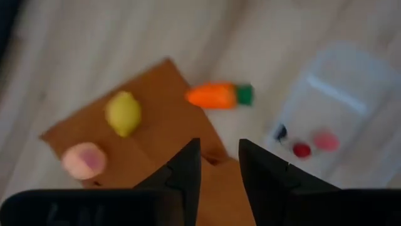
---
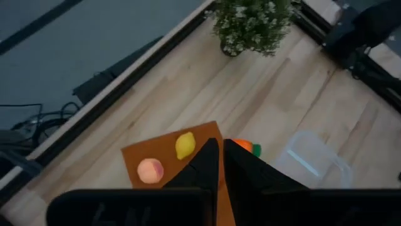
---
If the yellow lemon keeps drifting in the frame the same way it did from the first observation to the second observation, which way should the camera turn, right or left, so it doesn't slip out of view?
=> right
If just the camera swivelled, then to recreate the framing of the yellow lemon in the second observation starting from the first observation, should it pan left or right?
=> left
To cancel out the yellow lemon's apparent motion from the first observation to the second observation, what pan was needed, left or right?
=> right
